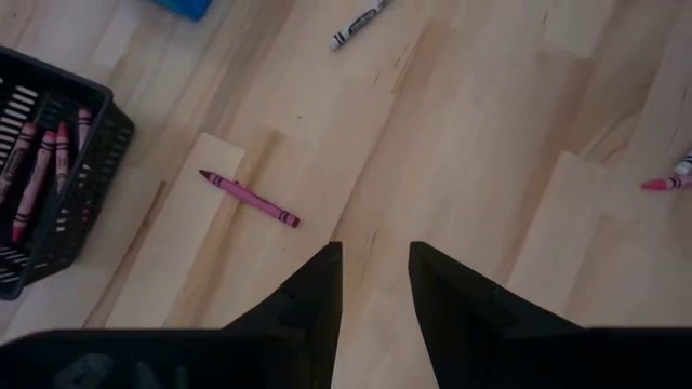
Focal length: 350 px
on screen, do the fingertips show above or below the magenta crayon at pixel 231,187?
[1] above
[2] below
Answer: [2]
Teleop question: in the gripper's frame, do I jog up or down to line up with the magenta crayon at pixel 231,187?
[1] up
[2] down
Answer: [2]
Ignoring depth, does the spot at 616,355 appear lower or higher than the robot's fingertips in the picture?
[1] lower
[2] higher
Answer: [1]
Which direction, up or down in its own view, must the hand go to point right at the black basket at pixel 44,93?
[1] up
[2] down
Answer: [1]
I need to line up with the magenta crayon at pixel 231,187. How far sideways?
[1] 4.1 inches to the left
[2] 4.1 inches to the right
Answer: [1]
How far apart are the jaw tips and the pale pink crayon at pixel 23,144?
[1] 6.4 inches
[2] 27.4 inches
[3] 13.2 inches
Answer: [3]
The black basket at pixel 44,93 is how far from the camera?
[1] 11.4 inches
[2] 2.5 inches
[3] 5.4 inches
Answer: [1]
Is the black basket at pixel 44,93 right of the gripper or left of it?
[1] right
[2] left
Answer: [2]
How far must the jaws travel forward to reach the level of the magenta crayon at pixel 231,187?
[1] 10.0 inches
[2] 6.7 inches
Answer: [2]
